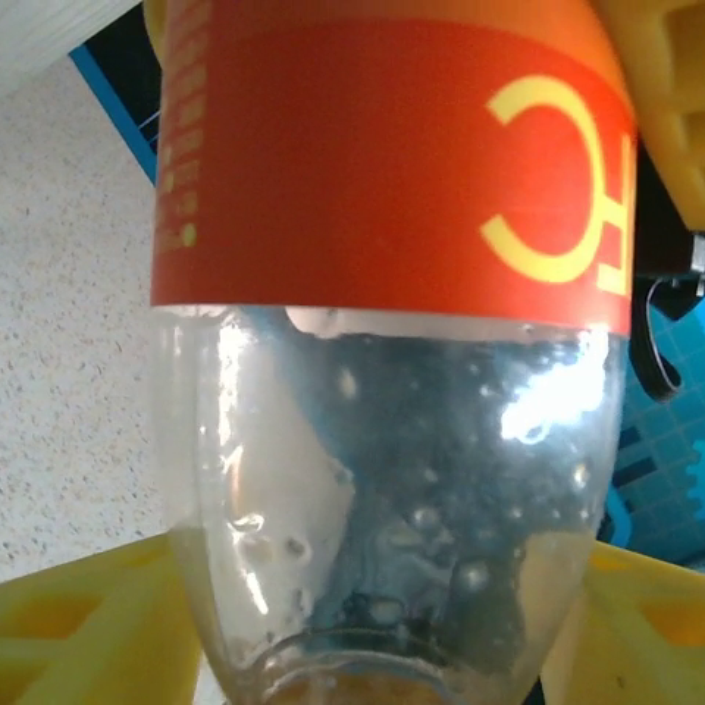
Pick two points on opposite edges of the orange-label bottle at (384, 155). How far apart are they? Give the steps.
Physical size ≈ 5.8 cm
Edges: (161, 145), (633, 168)
Apparent size = √((633 − 161)² + (168 − 145)²) = 473 px
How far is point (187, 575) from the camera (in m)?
0.075
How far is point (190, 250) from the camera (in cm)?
6.7
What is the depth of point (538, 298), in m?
0.063
